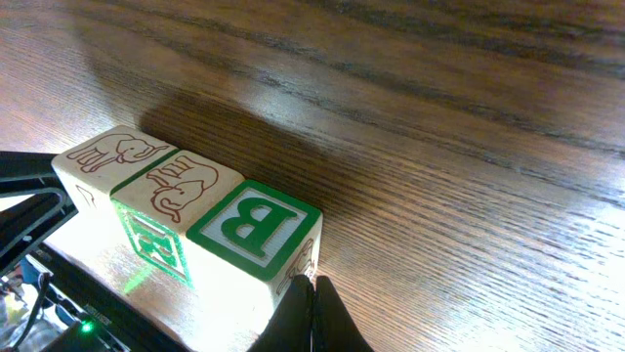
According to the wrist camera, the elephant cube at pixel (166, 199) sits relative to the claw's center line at 25mm up.
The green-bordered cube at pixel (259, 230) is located 25mm from the end effector's fingertips.
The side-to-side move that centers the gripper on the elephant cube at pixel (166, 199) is 43mm to the left.
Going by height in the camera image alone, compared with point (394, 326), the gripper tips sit higher.
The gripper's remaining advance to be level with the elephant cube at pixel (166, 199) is 11mm.
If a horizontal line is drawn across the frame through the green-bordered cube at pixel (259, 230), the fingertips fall below it.
